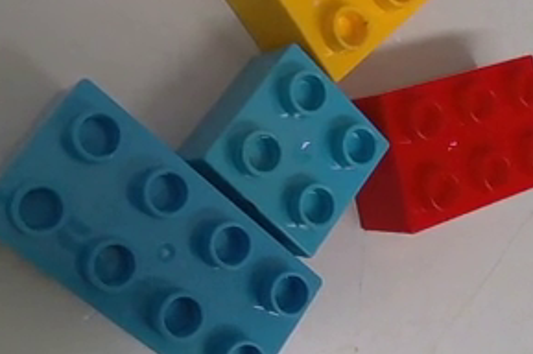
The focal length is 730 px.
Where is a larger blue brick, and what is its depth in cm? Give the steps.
Pixel: (96, 201)
Endpoints: (24, 144), (279, 350)
Size in the image = √((279 - 24)² + (350 - 144)²) = 328 px
Real size ≈ 6.3 cm
Distance from the camera = focal length × real size / size in the image = 730 × 6.3 / 328 = 14.0 cm
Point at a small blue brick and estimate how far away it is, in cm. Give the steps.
Pixel: (284, 142)
Endpoints: (227, 91), (353, 199)
Size in the image = √((353 - 227)² + (199 - 91)²) = 166 px
Real size ≈ 3.5 cm
Distance from the camera = focal length × real size / size in the image = 730 × 3.5 / 166 = 15.4 cm
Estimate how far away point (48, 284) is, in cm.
14.4
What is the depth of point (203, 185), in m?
0.138
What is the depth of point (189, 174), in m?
0.136
